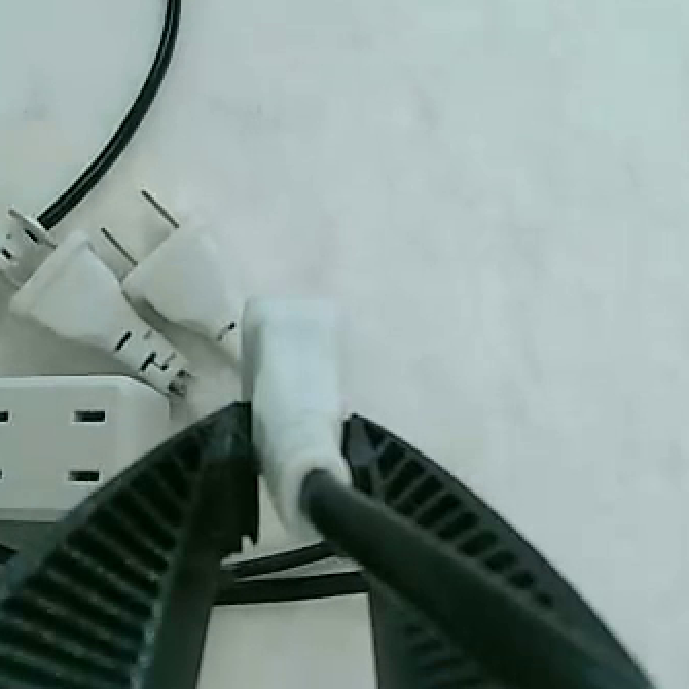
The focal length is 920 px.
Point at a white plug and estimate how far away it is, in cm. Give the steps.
Location: (288, 358)
Opposite edges: (254, 419), (345, 412)
Size in the image = sqrt((345 - 254)^2 + (419 - 412)^2) = 91 px
True size: about 1.2 cm
Depth = focal length * true size / size in the image = 920 * 1.2 / 91 = 12.1 cm
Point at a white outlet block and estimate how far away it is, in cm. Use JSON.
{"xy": [42, 443], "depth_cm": 18.6}
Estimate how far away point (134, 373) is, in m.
0.205
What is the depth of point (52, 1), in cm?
23.7
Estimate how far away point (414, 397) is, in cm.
20.0
